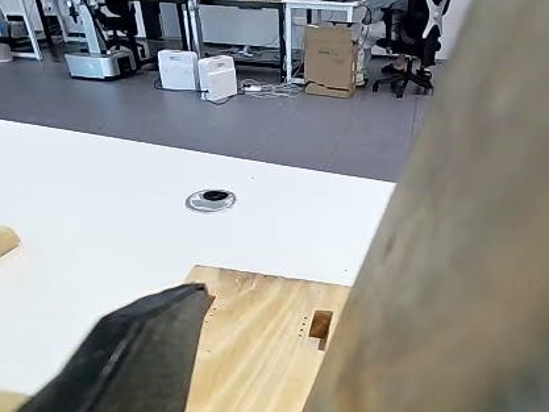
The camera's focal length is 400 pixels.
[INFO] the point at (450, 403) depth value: 0.05 metres.
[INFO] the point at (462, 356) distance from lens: 0.05 metres.
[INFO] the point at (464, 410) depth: 0.05 metres.
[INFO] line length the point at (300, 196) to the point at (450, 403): 0.38 metres.
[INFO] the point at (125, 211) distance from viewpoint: 0.42 metres.
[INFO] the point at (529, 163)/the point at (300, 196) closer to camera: The point at (529, 163).
